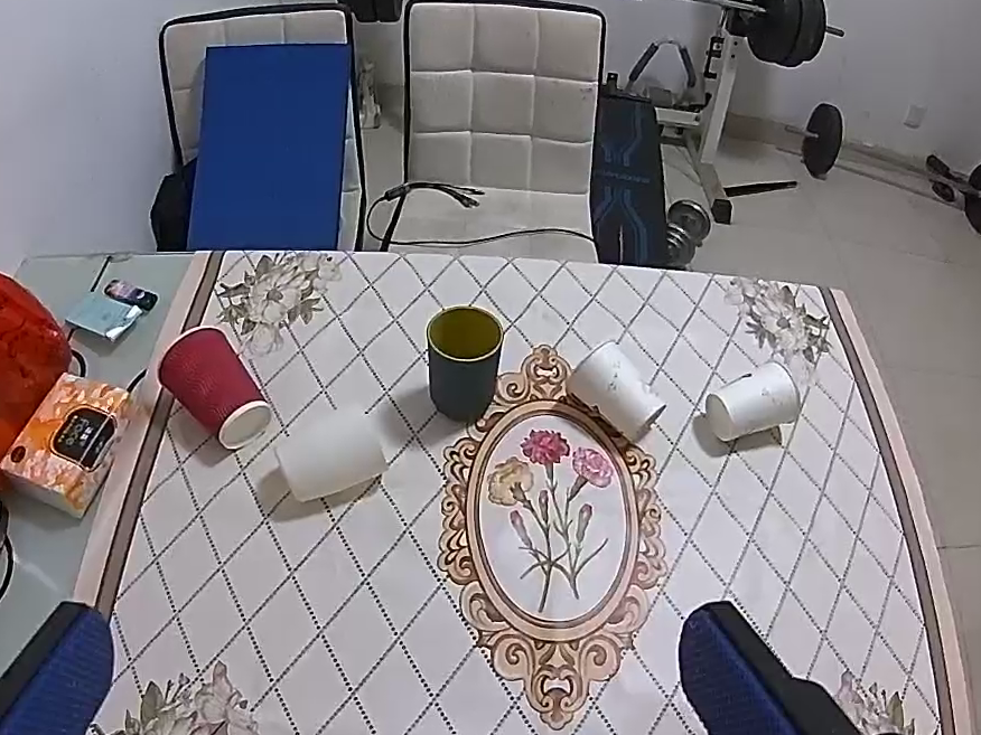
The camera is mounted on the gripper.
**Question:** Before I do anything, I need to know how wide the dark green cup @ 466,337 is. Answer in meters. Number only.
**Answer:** 0.065

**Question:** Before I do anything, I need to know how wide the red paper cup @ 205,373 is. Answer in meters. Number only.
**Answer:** 0.070

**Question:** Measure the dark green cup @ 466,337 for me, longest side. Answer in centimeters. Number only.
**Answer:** 11.5

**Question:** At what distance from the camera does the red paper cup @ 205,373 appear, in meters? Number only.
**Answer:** 0.655

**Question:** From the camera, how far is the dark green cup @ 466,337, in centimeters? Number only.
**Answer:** 65.6

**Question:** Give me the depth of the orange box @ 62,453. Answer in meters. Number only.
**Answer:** 0.626

